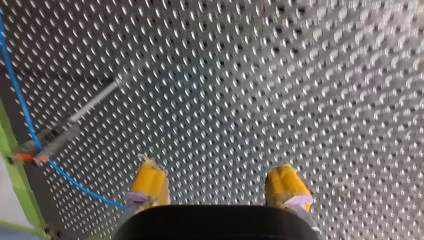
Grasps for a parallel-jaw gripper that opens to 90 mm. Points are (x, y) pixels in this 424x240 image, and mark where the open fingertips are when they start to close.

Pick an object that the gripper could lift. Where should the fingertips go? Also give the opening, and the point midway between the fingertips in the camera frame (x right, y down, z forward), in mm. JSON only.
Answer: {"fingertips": [[13, 93], [30, 91]], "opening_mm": 32, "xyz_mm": [-278, -52, 440]}

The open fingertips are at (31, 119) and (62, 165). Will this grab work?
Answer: Yes

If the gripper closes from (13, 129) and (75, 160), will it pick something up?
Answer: Yes

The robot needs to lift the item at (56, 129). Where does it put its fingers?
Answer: [[33, 128], [50, 158]]

